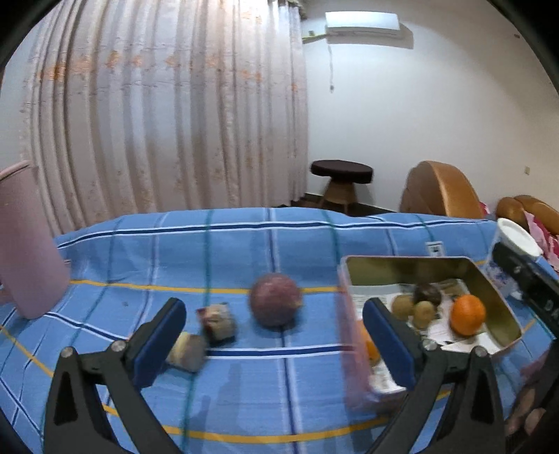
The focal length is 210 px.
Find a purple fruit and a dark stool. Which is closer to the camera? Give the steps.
Purple fruit: at (276, 298), depth ≈ 17.9 cm
Dark stool: at (344, 174), depth ≈ 173.4 cm
Compare the depths: 17.9 < 173.4
Closer: purple fruit
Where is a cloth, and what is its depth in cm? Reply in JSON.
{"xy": [268, 391], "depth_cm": 13.6}
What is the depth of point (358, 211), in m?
2.157
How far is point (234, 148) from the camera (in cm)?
131.1
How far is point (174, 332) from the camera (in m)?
0.089
